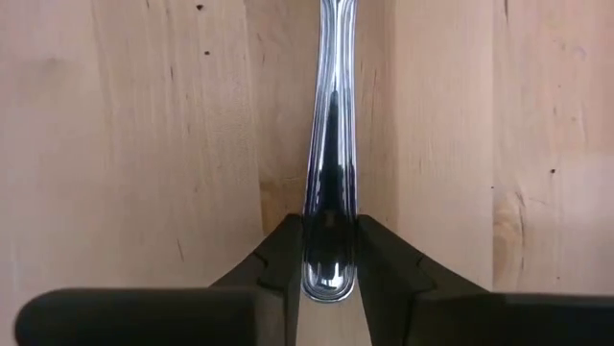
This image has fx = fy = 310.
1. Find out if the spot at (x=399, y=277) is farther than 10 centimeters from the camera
no
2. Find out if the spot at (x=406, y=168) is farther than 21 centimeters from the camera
no
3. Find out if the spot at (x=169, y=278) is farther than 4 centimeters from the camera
yes
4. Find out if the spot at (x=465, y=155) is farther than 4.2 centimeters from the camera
yes
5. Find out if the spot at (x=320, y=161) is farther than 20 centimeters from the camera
no
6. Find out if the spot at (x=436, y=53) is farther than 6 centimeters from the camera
yes
